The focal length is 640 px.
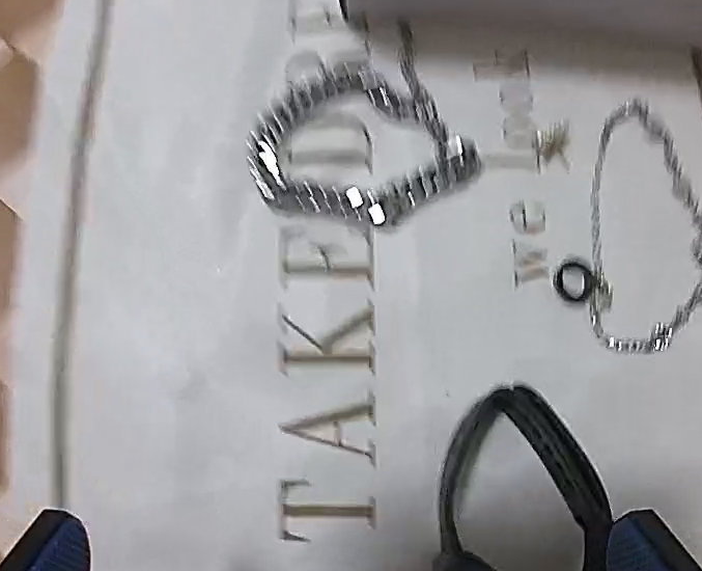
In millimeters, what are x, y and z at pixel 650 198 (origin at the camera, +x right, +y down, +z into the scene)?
(100, -30, 195)

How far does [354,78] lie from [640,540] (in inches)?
6.56

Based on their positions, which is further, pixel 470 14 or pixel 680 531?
pixel 470 14

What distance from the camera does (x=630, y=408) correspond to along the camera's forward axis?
18.2cm

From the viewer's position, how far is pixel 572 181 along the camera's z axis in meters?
0.197

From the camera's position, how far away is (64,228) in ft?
0.659

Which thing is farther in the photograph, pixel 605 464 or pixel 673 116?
pixel 673 116

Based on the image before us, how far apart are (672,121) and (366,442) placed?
152 millimetres

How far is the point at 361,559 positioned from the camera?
6.94 inches

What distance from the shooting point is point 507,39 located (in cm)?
20.8

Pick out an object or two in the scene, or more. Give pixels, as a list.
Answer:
- black band (522,519)

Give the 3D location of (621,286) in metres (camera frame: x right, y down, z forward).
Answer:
(0.086, -0.001, 0.190)

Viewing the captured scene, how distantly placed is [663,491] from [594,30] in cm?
15.8

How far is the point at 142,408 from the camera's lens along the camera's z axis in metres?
0.188

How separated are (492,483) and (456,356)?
3.9 centimetres

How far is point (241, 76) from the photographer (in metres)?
0.209

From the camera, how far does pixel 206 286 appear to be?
0.638ft

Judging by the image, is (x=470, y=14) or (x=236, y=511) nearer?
(x=236, y=511)
